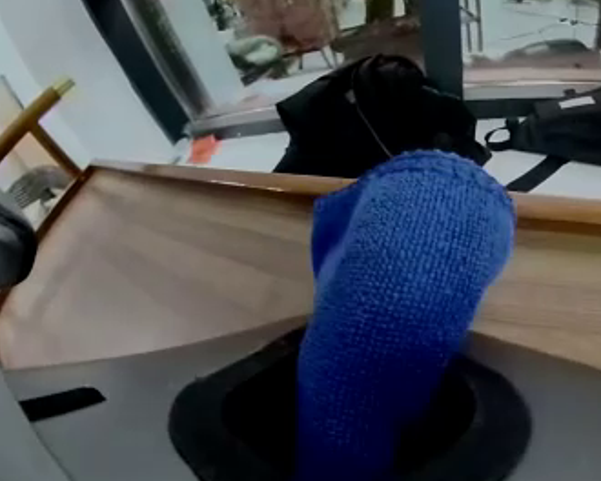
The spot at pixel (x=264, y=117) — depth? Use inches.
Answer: 30.4 inches
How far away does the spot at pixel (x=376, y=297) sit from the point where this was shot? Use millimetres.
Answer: 64 millimetres
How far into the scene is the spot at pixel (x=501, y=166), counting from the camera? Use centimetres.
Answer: 41.5 centimetres
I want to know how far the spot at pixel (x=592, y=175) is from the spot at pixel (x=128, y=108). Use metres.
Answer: 1.224 metres
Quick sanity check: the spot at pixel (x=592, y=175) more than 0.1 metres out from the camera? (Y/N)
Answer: Y
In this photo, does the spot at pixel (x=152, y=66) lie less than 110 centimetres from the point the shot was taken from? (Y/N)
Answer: Y
